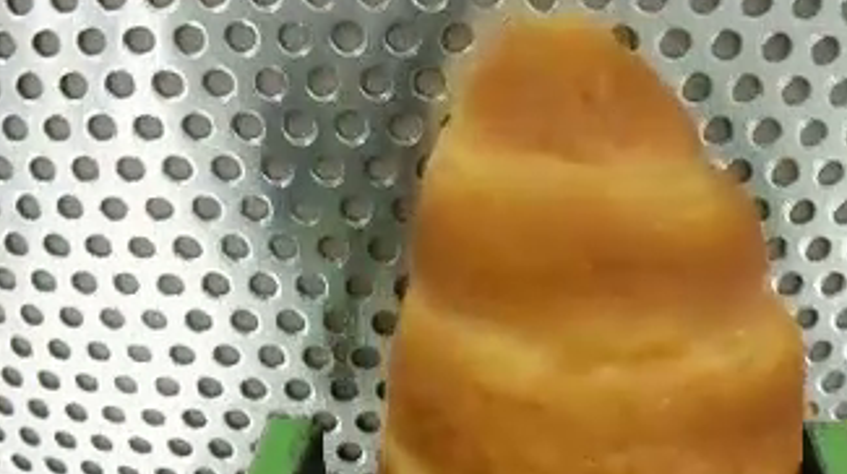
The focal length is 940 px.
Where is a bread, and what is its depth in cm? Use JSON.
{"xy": [590, 462], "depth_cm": 11.6}
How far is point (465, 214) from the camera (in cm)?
11.8
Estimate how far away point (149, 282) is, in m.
0.149
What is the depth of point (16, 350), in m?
0.153
